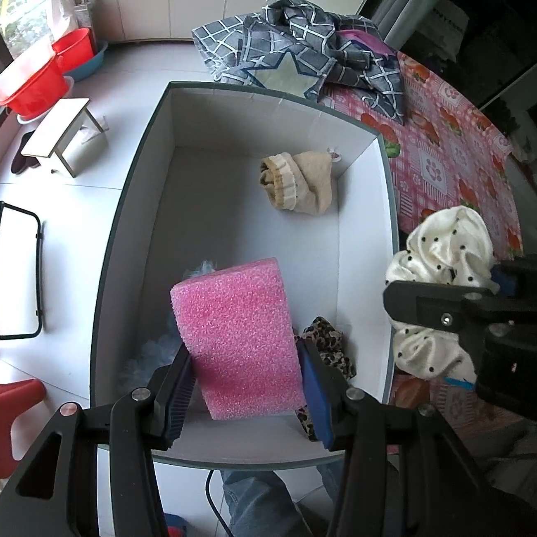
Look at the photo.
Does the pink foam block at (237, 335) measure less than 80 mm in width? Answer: Yes.
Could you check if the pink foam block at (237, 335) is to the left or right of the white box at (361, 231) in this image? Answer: Left.
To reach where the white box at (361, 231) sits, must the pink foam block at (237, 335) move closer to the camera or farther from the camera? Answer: Farther.
